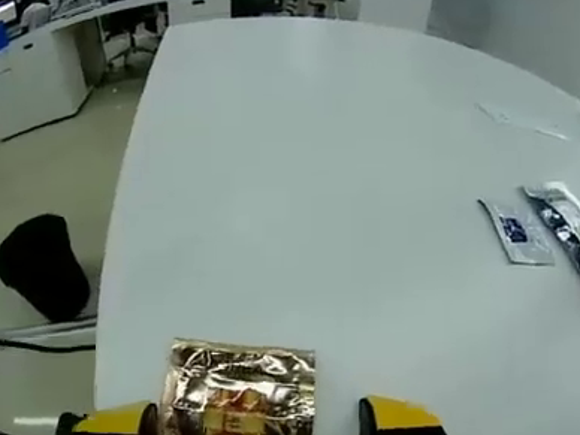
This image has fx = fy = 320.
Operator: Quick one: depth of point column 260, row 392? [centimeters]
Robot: 11.3 centimeters
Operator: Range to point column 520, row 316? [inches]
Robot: 6.0 inches
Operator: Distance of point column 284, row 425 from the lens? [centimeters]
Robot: 10.5 centimeters
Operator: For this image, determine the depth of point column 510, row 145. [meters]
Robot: 0.312 meters
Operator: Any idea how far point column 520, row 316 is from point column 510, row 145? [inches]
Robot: 10.0 inches
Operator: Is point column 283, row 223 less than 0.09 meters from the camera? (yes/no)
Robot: No
